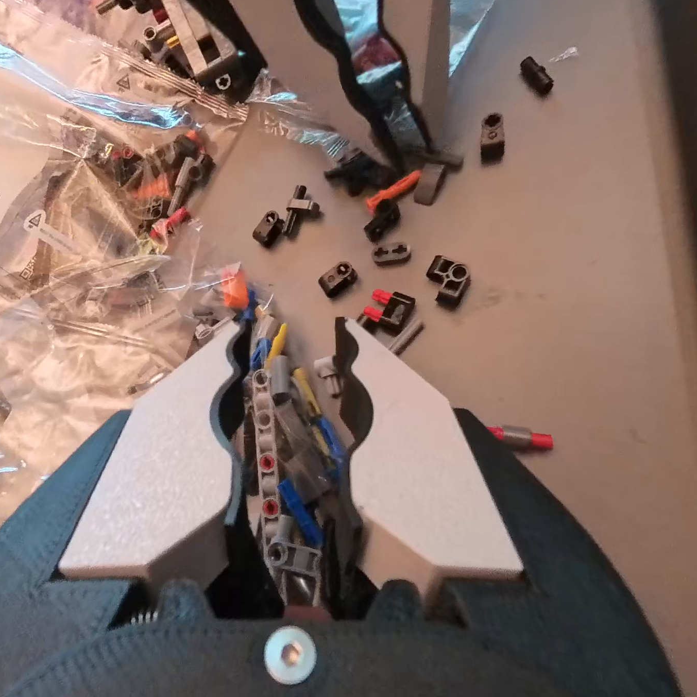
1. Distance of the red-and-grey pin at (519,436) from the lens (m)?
0.140
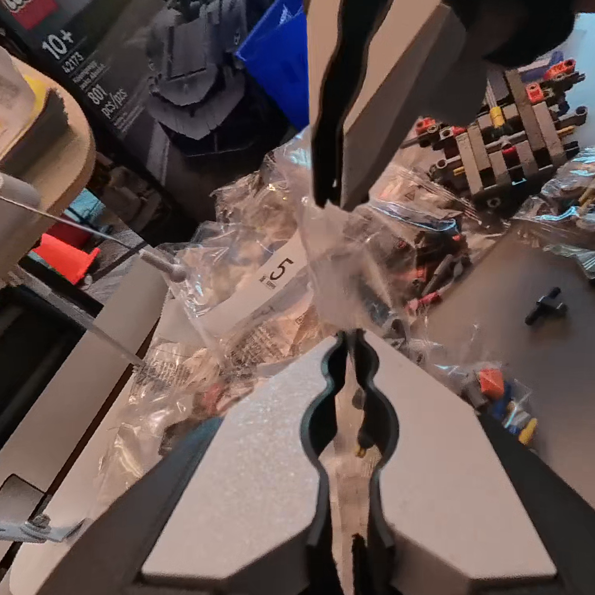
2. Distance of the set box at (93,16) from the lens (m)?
0.449
